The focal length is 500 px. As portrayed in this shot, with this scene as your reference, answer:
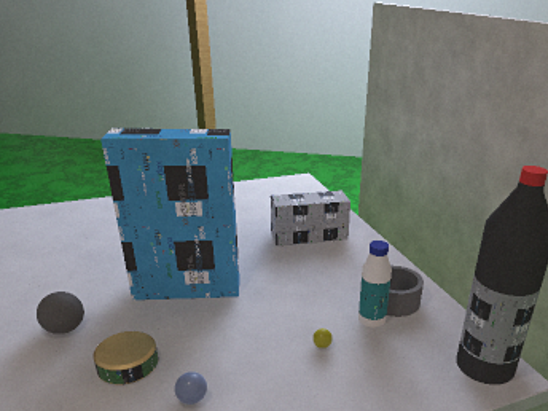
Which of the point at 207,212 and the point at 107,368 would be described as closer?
the point at 107,368

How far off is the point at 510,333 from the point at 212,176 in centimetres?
49.9

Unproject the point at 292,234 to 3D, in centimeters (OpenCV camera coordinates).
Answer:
(4.0, 6.4, 106.8)

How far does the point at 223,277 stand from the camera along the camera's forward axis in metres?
0.880

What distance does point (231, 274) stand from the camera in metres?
0.878

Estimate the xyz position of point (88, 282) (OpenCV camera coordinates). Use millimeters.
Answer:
(-342, 146, 953)

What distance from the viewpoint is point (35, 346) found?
786mm

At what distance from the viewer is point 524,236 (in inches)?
22.85

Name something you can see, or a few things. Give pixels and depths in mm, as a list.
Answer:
- ball (190, 387): 641 mm
- box (174, 211): 828 mm
- bottle (375, 285): 772 mm

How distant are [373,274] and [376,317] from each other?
0.083m

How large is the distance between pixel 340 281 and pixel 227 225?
0.252 meters

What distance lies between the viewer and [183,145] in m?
0.786

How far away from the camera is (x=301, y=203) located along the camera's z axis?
1.053 m

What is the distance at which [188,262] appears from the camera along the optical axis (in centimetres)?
86.6

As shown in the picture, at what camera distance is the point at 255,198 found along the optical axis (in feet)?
4.325

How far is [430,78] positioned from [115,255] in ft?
2.630
